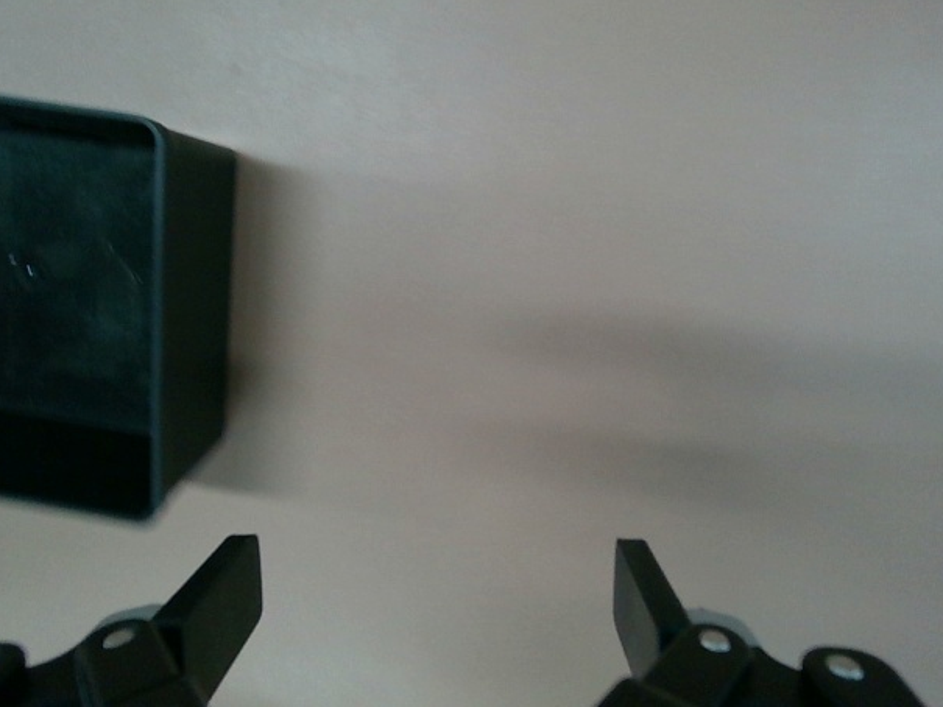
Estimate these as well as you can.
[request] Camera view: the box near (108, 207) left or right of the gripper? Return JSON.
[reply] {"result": "left"}
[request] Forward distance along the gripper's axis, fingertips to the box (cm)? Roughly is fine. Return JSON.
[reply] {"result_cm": 28}
